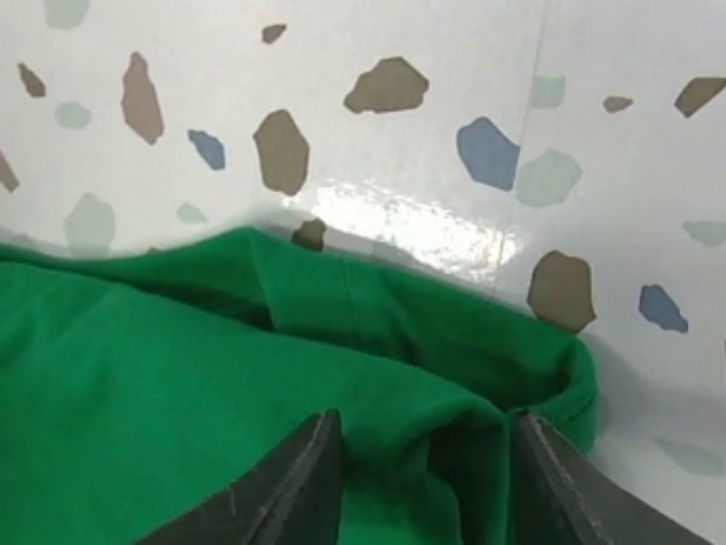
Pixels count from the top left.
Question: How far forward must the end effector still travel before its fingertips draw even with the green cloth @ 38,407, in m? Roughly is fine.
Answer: About 0.04 metres along the axis.

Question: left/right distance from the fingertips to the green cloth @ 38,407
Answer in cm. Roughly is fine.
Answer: Roughly 10 centimetres left for the green cloth @ 38,407.

